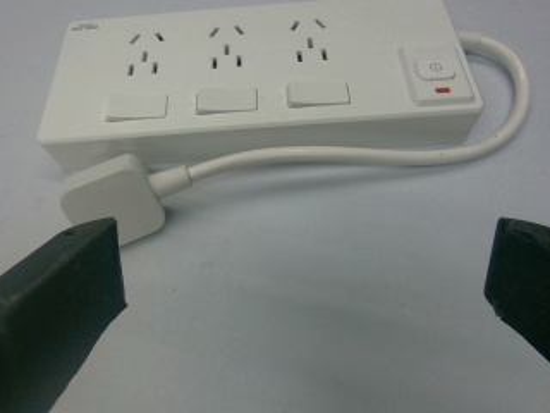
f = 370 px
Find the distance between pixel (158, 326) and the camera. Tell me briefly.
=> Looks like 158 mm.
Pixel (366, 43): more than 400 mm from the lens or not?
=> Nope.
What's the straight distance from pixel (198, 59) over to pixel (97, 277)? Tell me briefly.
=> Best guess: 147 mm.
